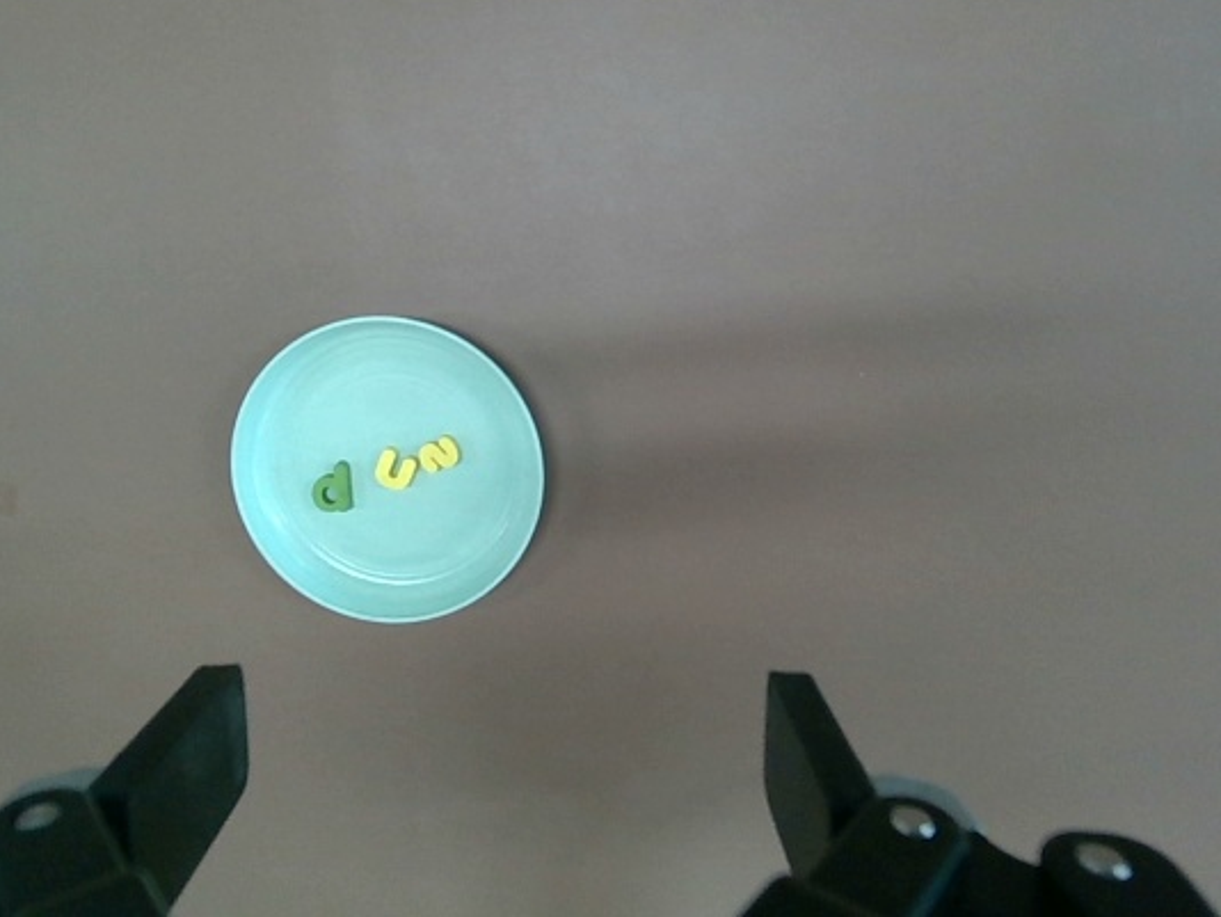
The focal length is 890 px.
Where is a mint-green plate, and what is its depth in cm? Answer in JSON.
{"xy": [401, 552], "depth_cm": 58.2}
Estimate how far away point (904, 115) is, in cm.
51.7
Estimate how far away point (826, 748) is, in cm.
12.1
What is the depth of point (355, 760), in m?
0.62
